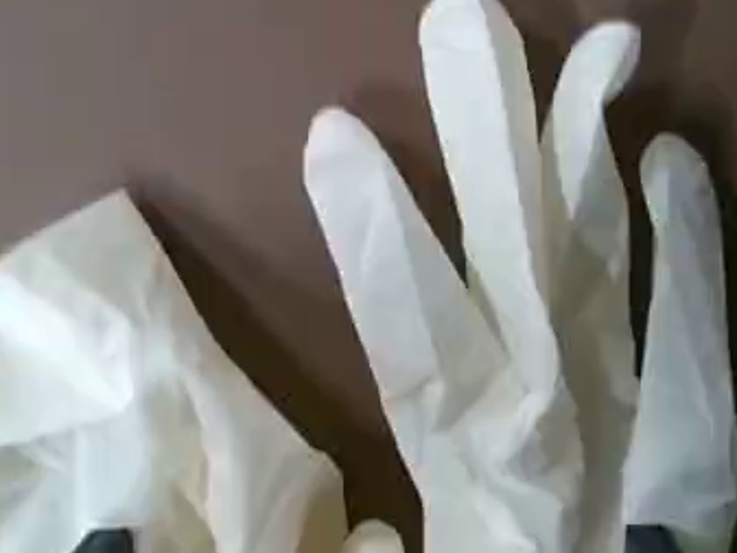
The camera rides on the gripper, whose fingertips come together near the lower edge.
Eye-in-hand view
For this image, determine the depth of the gloves at (x=453, y=457).

144 mm

The gloves at (x=453, y=457), left or right of the fingertips, and how much?

12 mm right

